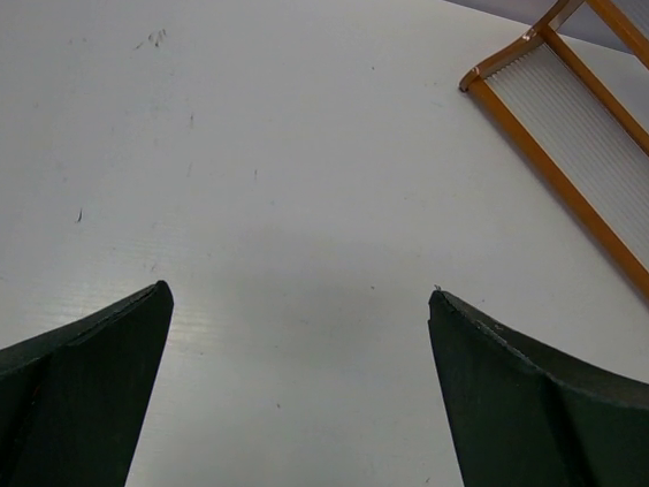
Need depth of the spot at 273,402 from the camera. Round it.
39 centimeters.
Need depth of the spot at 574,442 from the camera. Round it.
7 centimeters.
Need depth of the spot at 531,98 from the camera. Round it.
59 centimeters.
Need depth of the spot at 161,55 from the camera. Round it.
47 centimeters.
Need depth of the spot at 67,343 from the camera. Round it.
9 centimeters.
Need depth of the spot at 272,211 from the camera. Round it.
44 centimeters.
